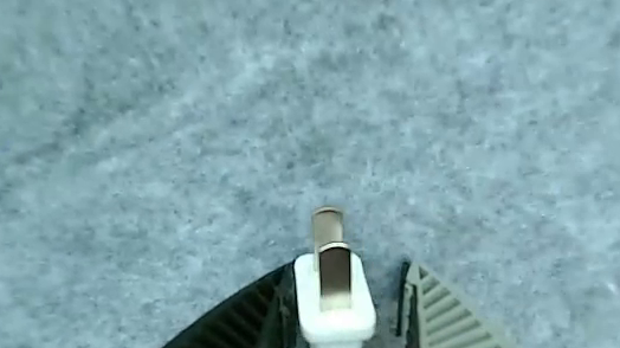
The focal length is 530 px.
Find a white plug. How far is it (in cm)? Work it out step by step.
Position in the image: (336, 305)
Opposite edges: (301, 325), (373, 305)
Span in pixels = √((373 − 301)² + (325 − 305)²) = 75 px
Real span ≈ 1.5 cm
Depth = focal length × real span ÷ span in pixels = 530 × 1.5 ÷ 75 = 10.6 cm
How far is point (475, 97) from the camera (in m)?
0.102
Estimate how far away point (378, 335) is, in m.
0.129
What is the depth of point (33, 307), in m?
0.120
